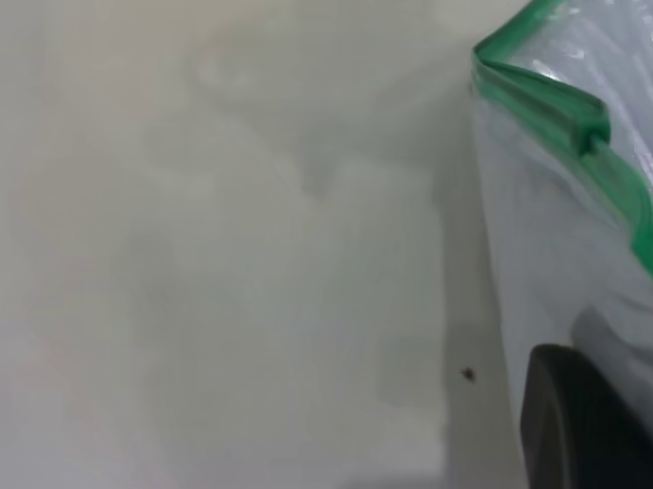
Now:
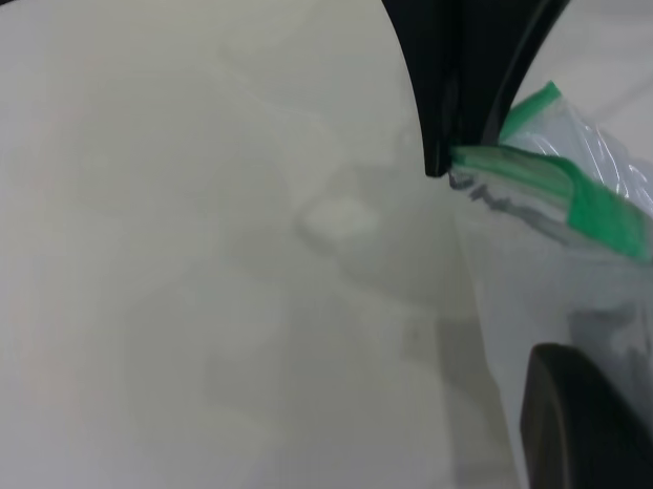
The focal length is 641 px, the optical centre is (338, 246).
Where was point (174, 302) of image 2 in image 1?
[30, 172]
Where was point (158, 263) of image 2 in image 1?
[8, 129]
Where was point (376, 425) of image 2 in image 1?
[264, 289]
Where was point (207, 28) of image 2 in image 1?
out of view
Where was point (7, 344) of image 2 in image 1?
out of view
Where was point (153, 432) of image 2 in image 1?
[17, 315]
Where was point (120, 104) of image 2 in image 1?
out of view
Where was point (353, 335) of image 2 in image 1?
[237, 196]
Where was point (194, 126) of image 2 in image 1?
out of view
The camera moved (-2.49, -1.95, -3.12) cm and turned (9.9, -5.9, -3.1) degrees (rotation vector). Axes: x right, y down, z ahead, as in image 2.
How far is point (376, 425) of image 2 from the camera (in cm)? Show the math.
In image 1: (264, 289)
Lens distortion: small
Without the rotation = (264, 289) rotated by (-9.9, 5.9, 3.1) degrees = (324, 400)
Disparity in x = 324 − 376 = -52 px
Pixels from centre = 324 − 338 = -14 px
Depth = (focal length × move right − pixels from centre × move ahead) / disparity = (641 × (-2.49) − (-14) × (-3.12)) / (-52) = (-1596.09 − 43.68) / (-52) = -1639.77 / (-52) = 31.5 cm
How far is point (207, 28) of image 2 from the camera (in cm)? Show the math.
In image 1: out of view, so can't triangulate
Depth ≈ 50.9 cm
